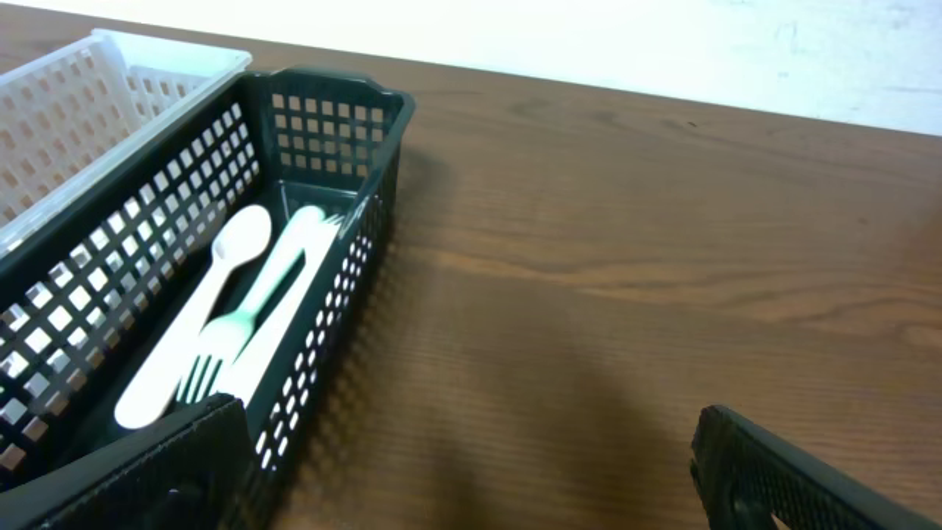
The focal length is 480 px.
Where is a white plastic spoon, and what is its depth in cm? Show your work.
Position in the image: (240, 242)
Edge pixels: (125, 428), (262, 208)
Size in the image = sqrt((262 - 125)^2 + (428 - 208)^2) = 259 px
Actual size: about 15.8 cm
Distance = focal length * actual size / size in the image = 480 * 15.8 / 259 = 29.3 cm
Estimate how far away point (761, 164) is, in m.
0.471
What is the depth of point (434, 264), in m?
0.332
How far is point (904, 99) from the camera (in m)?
0.535
